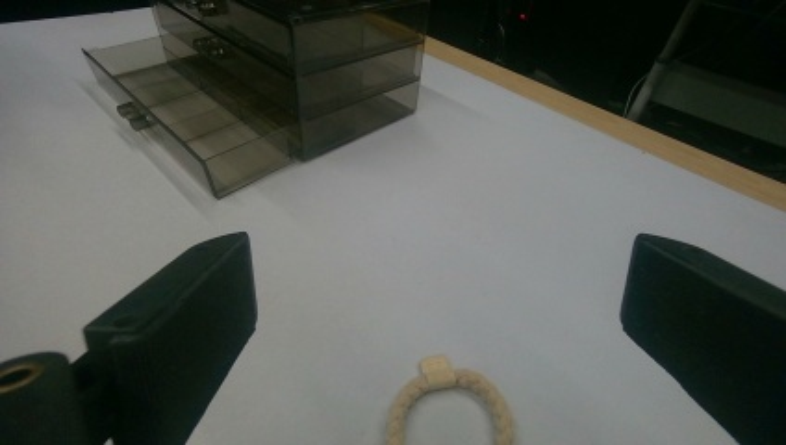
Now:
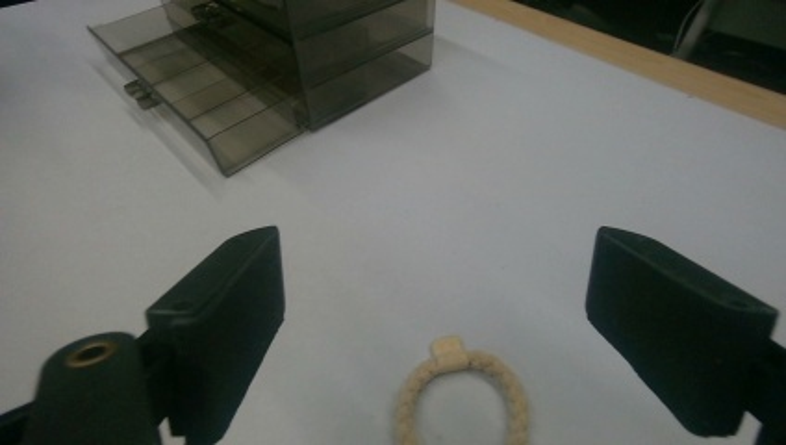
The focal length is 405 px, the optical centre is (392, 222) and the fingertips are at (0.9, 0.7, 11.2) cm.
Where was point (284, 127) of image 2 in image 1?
[276, 155]
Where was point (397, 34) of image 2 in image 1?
[386, 79]
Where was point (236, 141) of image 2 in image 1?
[227, 166]
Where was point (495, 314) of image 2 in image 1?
[480, 336]
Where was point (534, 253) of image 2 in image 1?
[517, 281]
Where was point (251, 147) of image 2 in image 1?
[242, 172]
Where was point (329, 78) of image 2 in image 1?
[323, 113]
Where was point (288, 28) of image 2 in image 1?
[292, 64]
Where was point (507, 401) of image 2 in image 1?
[493, 416]
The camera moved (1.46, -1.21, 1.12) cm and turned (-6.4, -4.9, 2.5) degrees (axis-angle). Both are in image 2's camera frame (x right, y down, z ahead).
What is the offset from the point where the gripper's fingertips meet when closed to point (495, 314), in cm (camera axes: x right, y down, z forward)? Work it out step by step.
Match in image 1: (480, 336)
Lens distortion: small
Corrected for the turn = (480, 336) rotated by (6.4, 4.9, -2.5) degrees = (518, 286)
Parallax in y = 286 - 314 = -28 px
Pixels from centre = 286 - 222 = 64 px
Depth = (focal length × move down - pixels from centre × move ahead) / parallax = (405 × (-1.21) - 64 × 1.12) / (-28) = (-490.05 - 71.68) / (-28) = -561.73 / (-28) = 20.1 cm
Right of the camera = (x - centre x) × depth / focal length = (495 - 392) × 20.1 / 405 = 5.1 cm
Down from the camera = (y - centre y) × depth / focal length = (314 - 222) × 20.1 / 405 = 4.6 cm
Offset = (right, down, depth) - fingertips = (5.1, 4.6, 20.1) - (0.9, 0.7, 11.2) = (4.2, 3.9, 8.9) cm
Would the fingertips close on that exact spot? no
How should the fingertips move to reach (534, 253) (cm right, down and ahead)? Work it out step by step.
Match in image 1: (517, 281)
Lens distortion: small
Corrected for the turn = (517, 281) rotated by (6.4, 4.9, -2.5) degrees = (556, 230)
Parallax in y = 230 - 253 = -23 px
Pixels from centre = 230 - 222 = 8 px
Depth = (focal length × move down - pixels from centre × move ahead) / parallax = (405 × (-1.21) - 8 × 1.12) / (-23) = (-490.05 - 8.96) / (-23) = -499.01 / (-23) = 21.7 cm
Right of the camera = (x - centre x) × depth / focal length = (534 - 392) × 21.7 / 405 = 7.6 cm
Down from the camera = (y - centre y) × depth / focal length = (253 - 222) × 21.7 / 405 = 1.7 cm
Offset = (right, down, depth) - fingertips = (7.6, 1.7, 21.7) - (0.9, 0.7, 11.2) = (6.7, 1.0, 10.5) cm
Would the fingertips close on that exact spot? no
